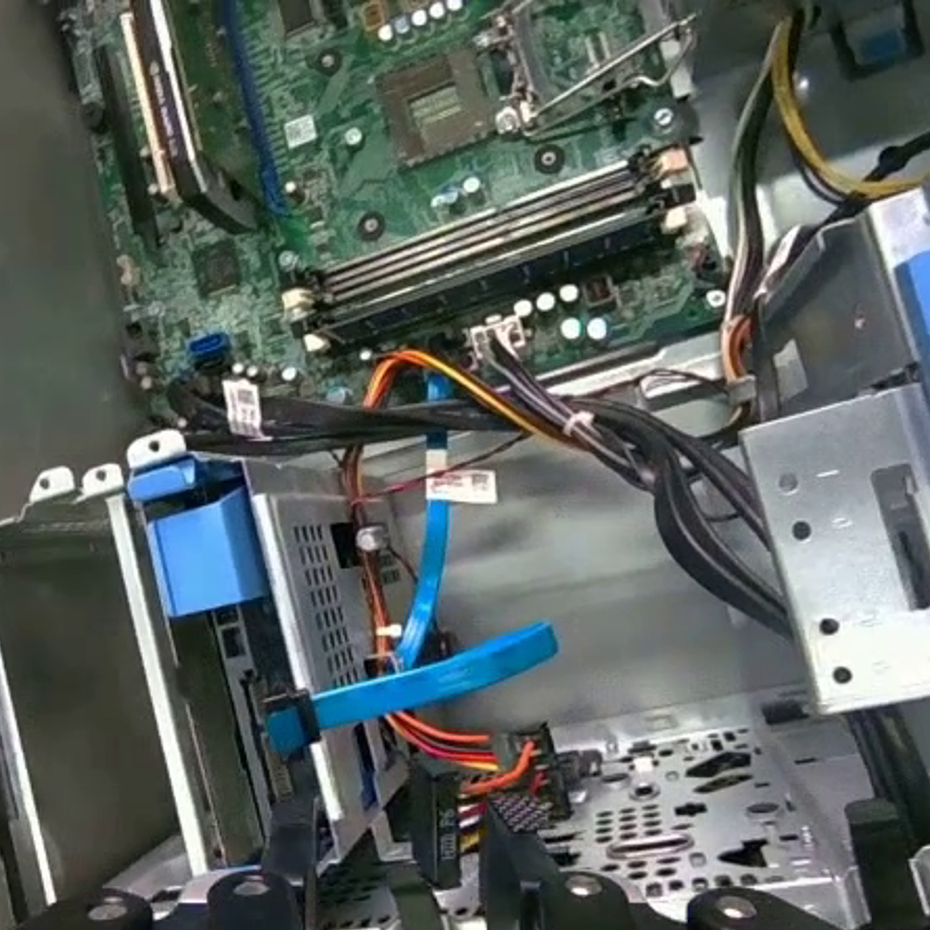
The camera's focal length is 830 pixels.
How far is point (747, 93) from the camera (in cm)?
31.1
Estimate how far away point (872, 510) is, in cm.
16.4
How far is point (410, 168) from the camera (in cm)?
34.0
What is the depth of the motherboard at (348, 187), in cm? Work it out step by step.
Actual size ~ 24.9 cm
Opposite edges: (108, 212), (685, 152)
Size in the image = sqrt((685 - 108)**2 + (212 - 152)**2) = 580 px
Depth = focal length * actual size / size in the image = 830 * 24.9 / 580 = 35.6 cm
